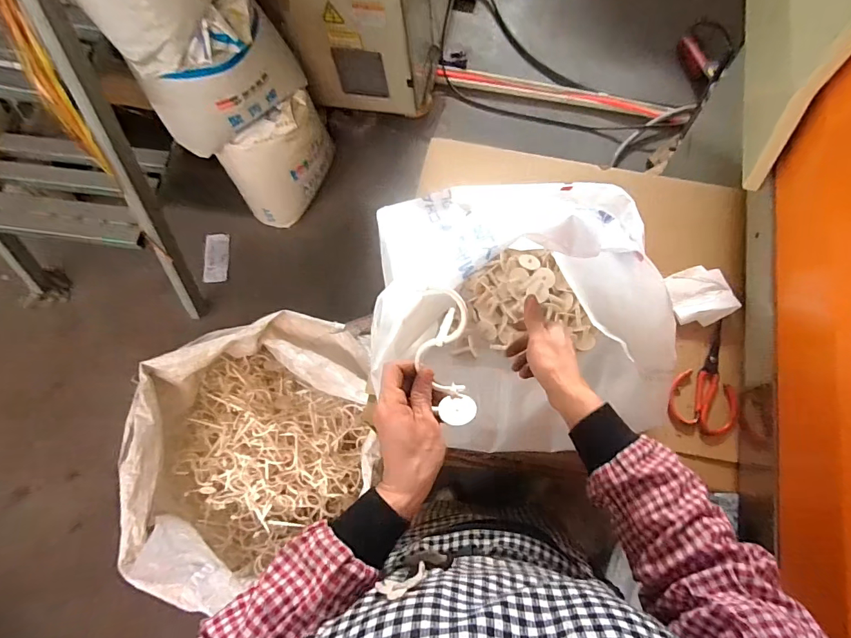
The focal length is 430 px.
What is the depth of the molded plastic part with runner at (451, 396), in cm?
40.8
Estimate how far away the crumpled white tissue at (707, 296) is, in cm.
76.2
